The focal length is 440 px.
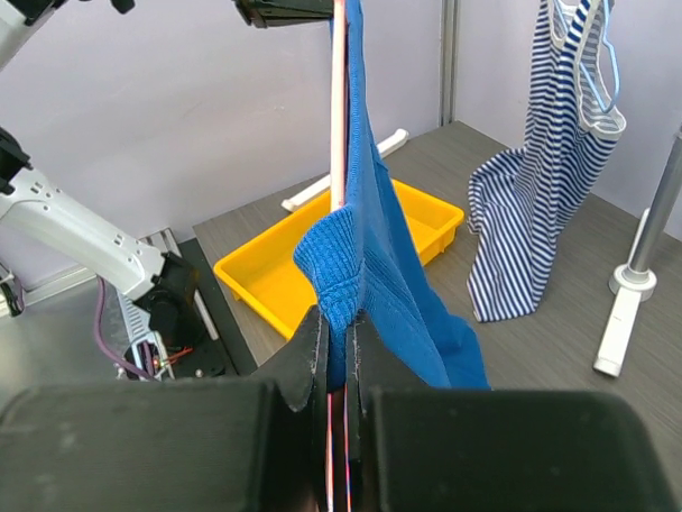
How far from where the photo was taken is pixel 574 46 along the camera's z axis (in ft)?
1.53

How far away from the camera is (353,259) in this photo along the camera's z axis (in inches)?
5.05

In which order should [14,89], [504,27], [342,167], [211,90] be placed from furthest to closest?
[504,27] → [211,90] → [14,89] → [342,167]

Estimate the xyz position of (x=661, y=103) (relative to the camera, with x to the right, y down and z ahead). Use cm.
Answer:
(50.3, -23.9, 67.5)

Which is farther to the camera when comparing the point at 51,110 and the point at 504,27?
the point at 504,27

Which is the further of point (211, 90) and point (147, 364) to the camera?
point (211, 90)

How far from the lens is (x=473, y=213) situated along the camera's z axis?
788 mm

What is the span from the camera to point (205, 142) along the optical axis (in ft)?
2.84

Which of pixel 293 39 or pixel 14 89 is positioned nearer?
pixel 14 89

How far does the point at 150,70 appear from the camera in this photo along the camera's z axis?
2.457 ft

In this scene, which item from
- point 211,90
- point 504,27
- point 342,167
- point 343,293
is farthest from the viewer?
point 504,27

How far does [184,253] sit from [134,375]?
0.948 ft

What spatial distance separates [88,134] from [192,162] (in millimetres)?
184

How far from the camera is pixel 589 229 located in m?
0.77

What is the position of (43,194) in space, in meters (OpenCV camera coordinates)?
(-0.341, -0.070, 0.505)

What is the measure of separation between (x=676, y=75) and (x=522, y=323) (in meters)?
0.43

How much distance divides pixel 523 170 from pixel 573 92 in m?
0.21

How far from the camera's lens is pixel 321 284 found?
0.411ft

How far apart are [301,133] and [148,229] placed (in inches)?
14.86

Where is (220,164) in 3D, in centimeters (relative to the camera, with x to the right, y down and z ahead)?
(-24.6, -18.7, 90.4)

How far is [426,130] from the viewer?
1125 millimetres

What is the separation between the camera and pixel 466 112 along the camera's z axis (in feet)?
3.56

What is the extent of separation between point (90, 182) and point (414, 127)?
28.80 inches
